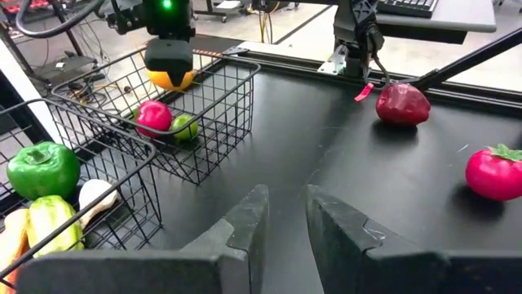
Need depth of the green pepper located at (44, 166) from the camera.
approximately 0.362 metres
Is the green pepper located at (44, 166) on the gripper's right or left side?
left
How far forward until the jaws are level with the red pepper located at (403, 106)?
approximately 0.353 metres
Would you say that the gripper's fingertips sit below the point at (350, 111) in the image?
yes
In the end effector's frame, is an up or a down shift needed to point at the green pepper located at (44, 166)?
down
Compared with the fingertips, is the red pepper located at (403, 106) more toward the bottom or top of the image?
top
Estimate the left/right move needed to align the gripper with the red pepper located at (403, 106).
right by 0.229 metres
